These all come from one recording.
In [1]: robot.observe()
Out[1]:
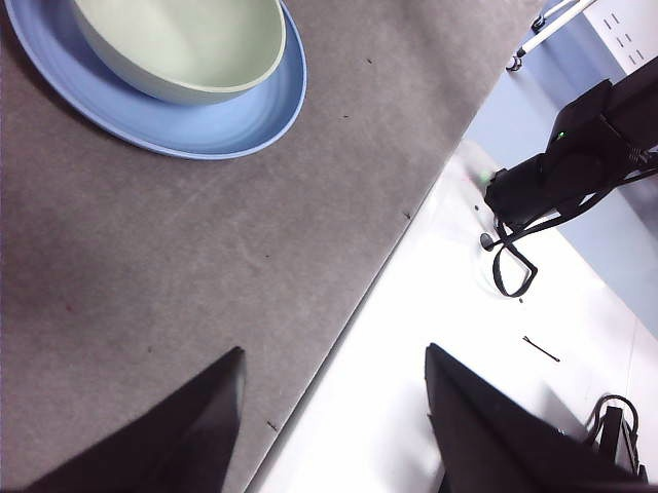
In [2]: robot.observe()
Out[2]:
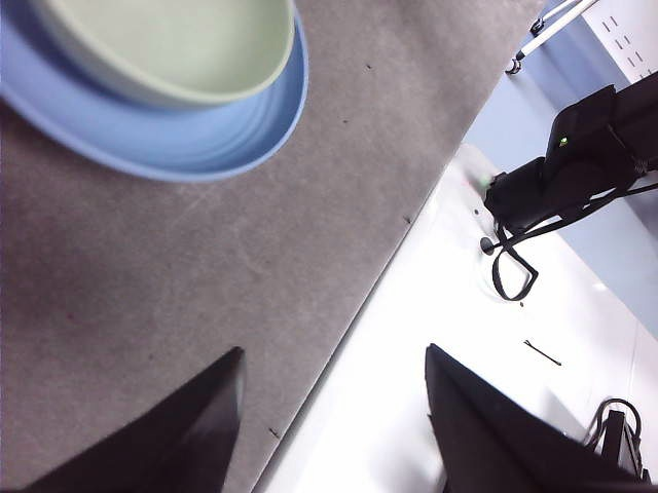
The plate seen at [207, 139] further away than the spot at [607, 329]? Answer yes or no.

No

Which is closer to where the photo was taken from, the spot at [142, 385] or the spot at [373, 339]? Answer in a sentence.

It looks like the spot at [142, 385] is nearer.

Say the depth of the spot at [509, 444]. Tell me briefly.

Maybe 75 millimetres.

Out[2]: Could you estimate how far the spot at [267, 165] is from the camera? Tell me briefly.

362 millimetres or so.

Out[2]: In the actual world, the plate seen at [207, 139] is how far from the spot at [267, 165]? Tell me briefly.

About 50 millimetres.

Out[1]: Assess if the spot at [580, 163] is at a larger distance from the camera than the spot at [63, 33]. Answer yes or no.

Yes

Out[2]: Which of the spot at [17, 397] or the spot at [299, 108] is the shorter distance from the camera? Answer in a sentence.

The spot at [17, 397] is in front.

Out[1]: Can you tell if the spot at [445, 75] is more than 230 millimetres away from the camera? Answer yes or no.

Yes

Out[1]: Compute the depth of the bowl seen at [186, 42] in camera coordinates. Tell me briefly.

Roughly 349 millimetres.

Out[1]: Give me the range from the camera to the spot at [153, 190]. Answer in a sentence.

The camera is 304 millimetres from the spot at [153, 190].

